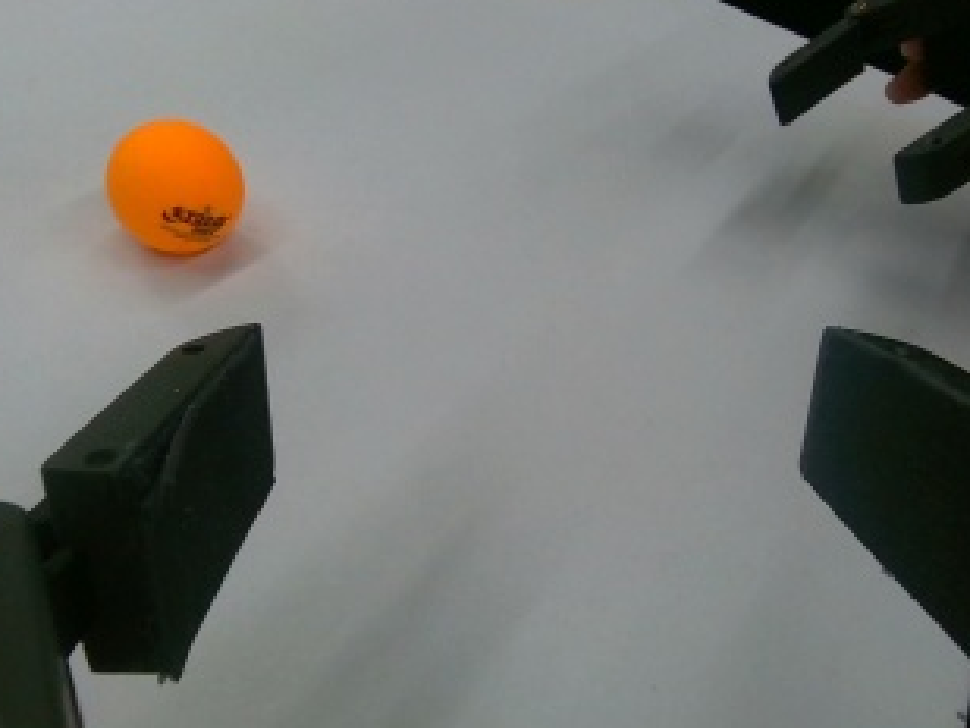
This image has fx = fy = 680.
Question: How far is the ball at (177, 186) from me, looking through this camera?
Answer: About 0.197 metres

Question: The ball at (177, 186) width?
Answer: About 0.039 metres

